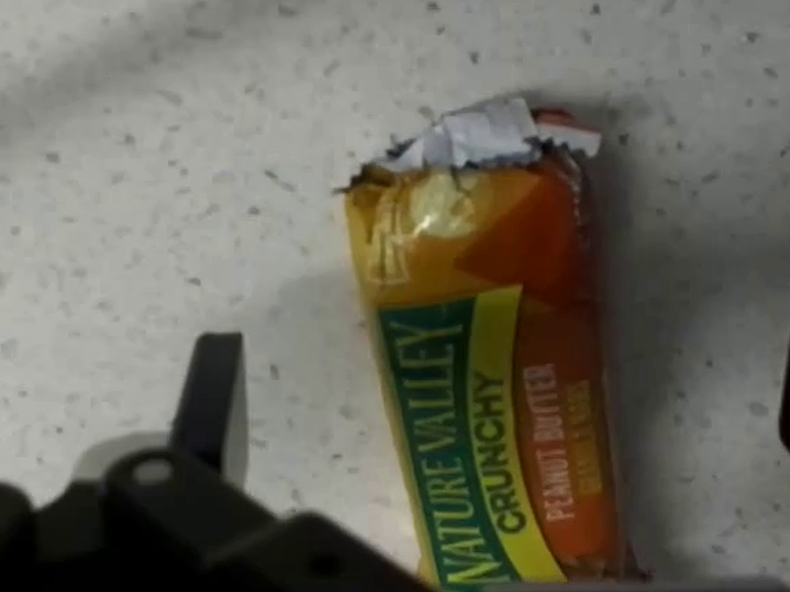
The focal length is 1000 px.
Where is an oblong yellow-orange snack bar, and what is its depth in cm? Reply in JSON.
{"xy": [474, 245], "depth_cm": 16.4}
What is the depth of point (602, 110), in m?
0.18
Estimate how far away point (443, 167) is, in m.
0.16
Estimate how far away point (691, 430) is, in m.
0.21
